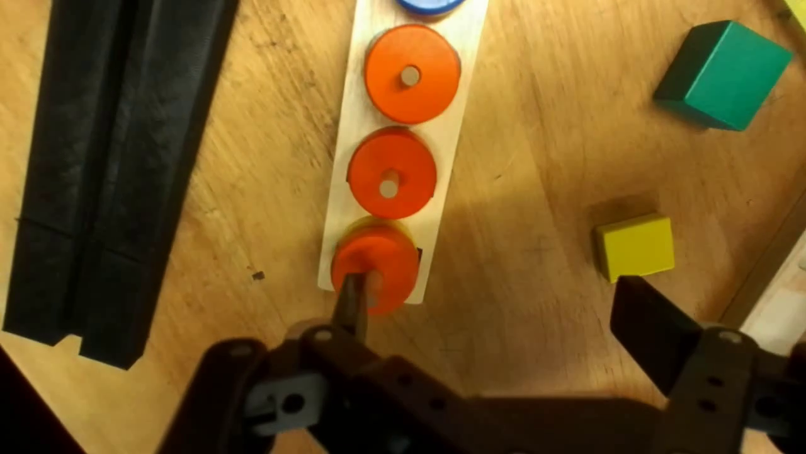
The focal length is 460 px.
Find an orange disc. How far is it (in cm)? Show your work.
Position in the image: (412, 67)
Edge pixels: (376, 38), (445, 108)
Span in the image = √((445 − 376)² + (108 − 38)²) = 98 px
True span ≈ 3.6 cm
Distance = focal length × true span / span in the image = 460 × 3.6 / 98 = 16.9 cm
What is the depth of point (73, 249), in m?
0.217
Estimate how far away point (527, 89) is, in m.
0.209
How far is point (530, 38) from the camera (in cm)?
20.3
